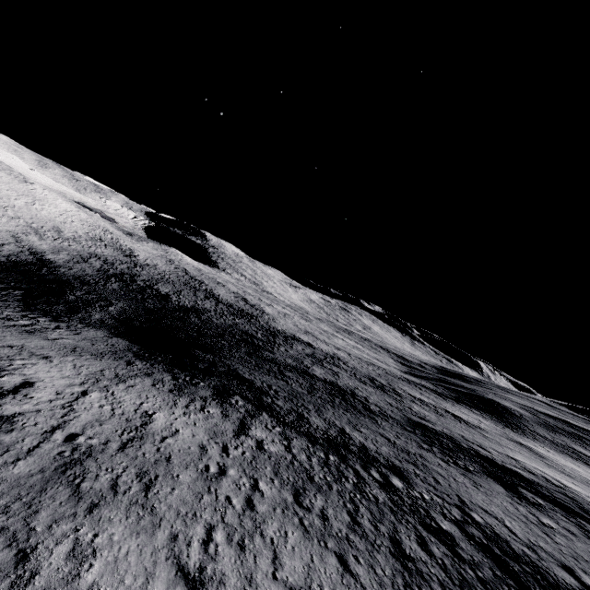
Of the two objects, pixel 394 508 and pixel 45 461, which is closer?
pixel 45 461

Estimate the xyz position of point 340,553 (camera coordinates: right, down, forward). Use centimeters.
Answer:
(172, 976, 1113)

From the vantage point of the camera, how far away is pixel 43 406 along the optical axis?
47.5ft

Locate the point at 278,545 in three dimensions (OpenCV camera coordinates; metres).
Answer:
(-0.57, 8.89, 10.48)

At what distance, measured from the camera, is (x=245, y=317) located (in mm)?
75875

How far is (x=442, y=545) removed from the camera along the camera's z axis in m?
13.7

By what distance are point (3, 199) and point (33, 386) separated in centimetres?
8432

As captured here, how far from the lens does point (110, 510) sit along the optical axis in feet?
31.0

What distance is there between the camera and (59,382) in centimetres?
1800

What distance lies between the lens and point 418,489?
60.3 feet

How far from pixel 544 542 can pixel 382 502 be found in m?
9.70

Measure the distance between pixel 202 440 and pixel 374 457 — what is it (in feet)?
41.4

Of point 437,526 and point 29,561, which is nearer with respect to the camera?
point 29,561

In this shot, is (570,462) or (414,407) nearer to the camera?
(414,407)

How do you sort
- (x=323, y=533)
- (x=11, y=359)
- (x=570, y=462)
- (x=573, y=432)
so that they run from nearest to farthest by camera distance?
(x=323, y=533), (x=11, y=359), (x=570, y=462), (x=573, y=432)

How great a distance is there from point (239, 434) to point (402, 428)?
66.2ft

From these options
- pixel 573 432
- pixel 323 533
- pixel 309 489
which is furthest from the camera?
pixel 573 432

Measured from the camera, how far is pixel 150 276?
262 feet

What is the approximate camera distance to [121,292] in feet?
194

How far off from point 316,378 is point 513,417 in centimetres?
5380

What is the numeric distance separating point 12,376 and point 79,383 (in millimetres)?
3251

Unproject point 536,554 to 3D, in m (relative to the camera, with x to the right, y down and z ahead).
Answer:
(12.35, 13.24, 15.05)

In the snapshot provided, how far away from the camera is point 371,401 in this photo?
38125 mm
